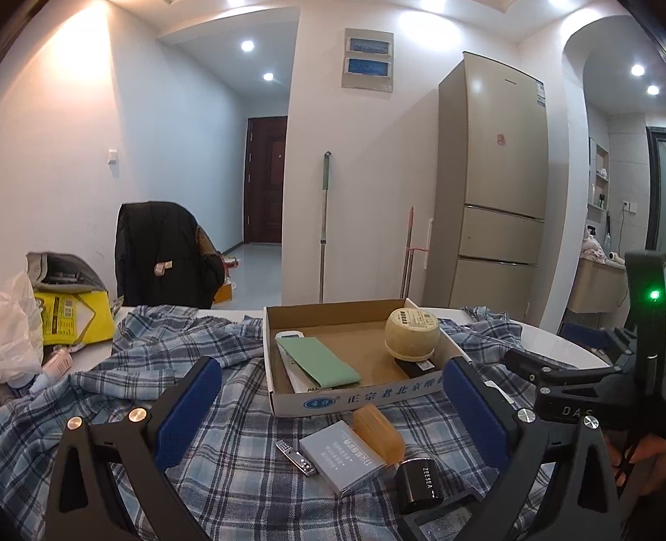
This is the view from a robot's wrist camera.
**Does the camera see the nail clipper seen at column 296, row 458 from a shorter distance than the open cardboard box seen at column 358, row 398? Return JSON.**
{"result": true}

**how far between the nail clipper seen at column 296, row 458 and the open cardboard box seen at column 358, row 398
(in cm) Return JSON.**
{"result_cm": 9.0}

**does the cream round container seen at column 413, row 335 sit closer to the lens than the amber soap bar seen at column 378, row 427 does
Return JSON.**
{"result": false}

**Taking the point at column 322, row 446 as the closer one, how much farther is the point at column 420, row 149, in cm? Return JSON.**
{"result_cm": 128.9}

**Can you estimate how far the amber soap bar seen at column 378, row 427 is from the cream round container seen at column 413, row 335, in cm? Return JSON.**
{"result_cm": 13.6}

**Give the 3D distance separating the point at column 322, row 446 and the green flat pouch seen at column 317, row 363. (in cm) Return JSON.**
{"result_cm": 11.7}

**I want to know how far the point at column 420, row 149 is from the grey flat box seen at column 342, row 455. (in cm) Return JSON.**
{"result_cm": 167.7}

